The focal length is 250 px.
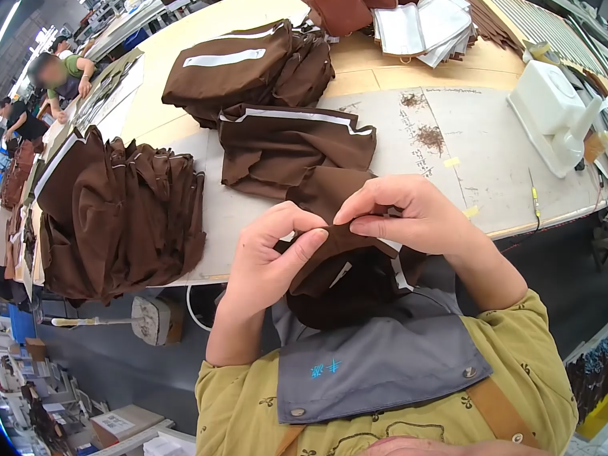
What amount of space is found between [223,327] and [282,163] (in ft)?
1.058

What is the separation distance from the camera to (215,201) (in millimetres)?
495

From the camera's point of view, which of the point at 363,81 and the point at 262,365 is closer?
the point at 262,365

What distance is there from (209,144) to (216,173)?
0.091 m

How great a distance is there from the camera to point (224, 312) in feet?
0.831

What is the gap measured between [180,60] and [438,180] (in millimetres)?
637

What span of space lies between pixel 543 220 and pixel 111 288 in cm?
82.6

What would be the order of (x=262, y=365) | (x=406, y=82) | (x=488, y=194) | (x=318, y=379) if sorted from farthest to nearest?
1. (x=406, y=82)
2. (x=488, y=194)
3. (x=262, y=365)
4. (x=318, y=379)

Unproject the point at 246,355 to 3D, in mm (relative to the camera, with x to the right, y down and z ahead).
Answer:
(-84, 183, 315)

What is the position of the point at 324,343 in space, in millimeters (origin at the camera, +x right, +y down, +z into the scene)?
(24, 145, 284)

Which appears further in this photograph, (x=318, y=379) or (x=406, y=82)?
(x=406, y=82)

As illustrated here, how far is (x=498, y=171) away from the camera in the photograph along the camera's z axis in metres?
0.389

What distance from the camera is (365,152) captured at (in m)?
0.435

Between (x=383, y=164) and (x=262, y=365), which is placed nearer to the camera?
(x=262, y=365)

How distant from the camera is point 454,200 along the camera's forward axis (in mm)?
394

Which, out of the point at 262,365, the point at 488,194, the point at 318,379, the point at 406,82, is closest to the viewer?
the point at 318,379

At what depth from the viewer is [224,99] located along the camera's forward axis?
1.388 ft

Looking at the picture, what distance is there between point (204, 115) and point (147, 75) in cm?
63.0

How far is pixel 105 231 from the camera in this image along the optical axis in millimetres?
254

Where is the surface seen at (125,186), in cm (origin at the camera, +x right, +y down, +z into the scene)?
(-27.3, -5.9, 29.9)

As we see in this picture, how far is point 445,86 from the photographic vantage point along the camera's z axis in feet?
1.496

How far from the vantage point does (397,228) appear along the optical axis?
20.6 centimetres

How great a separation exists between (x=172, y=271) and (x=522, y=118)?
0.868 meters
